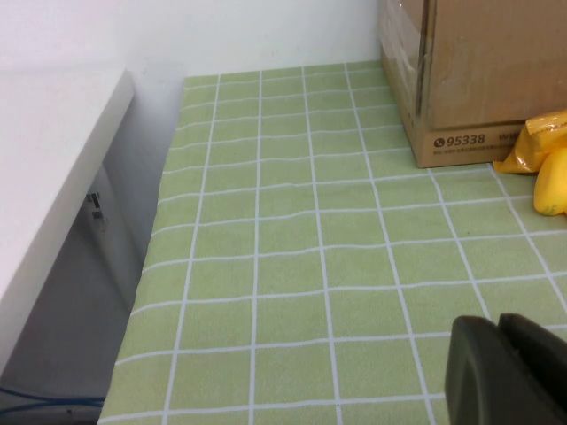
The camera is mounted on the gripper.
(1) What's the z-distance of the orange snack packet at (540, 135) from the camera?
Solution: 15.0 inches
